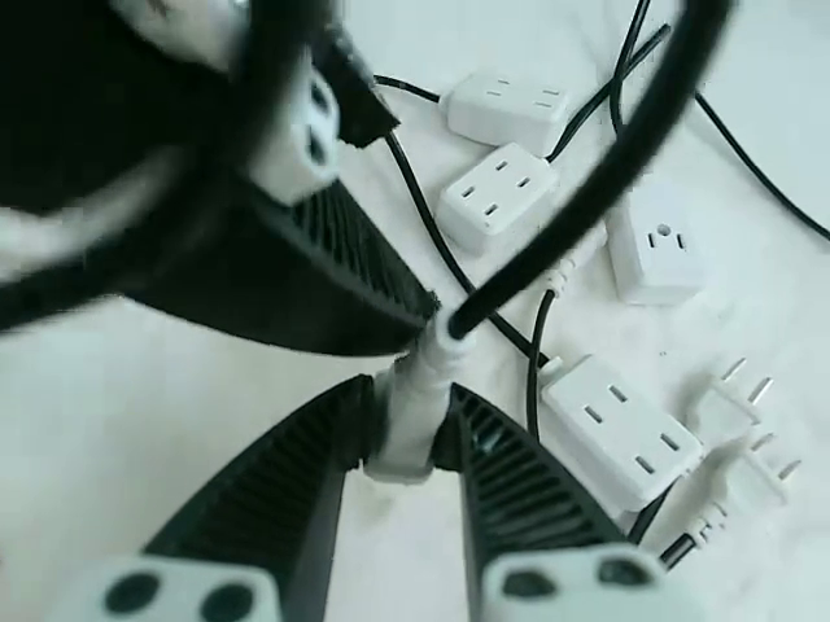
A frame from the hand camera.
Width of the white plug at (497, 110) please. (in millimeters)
29 mm
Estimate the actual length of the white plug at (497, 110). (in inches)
2.0 in
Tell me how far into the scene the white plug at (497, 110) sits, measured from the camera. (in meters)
0.244 m
